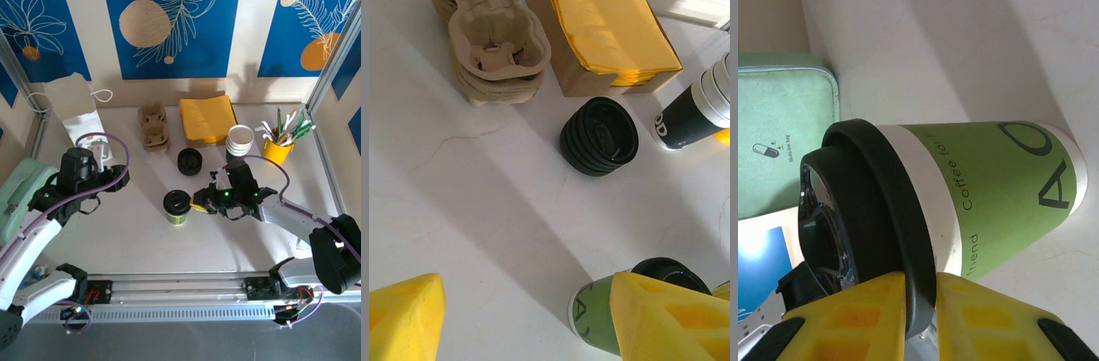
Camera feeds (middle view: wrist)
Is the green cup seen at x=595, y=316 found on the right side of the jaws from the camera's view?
Yes.

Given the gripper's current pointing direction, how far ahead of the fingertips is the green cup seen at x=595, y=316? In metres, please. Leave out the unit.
0.123

